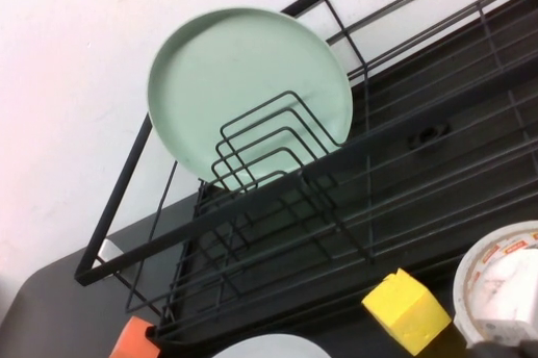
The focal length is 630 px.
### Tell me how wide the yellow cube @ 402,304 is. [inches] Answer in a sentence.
To grasp the yellow cube @ 402,304, the gripper must open about 2.0 in.

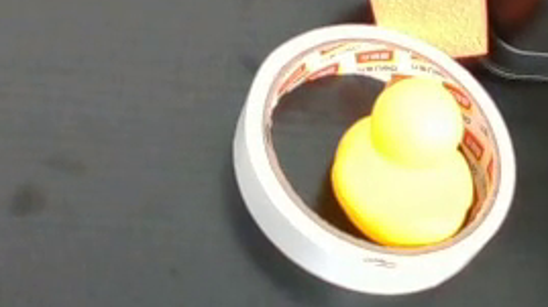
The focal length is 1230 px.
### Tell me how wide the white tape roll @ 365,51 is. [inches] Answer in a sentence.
To grasp the white tape roll @ 365,51, the gripper must open about 3.7 in.

